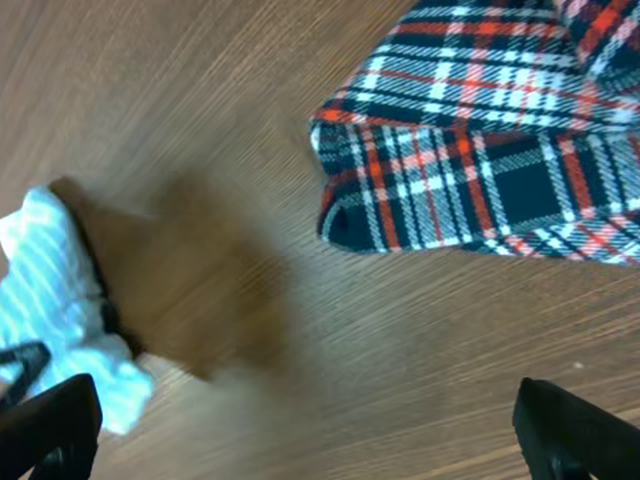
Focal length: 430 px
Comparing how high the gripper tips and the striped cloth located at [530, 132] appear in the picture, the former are lower.
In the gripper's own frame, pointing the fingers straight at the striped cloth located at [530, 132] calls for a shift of 8.0 cm to the right and 4.0 cm up.
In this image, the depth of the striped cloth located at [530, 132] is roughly 16.3 cm.
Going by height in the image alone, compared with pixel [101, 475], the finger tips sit higher.
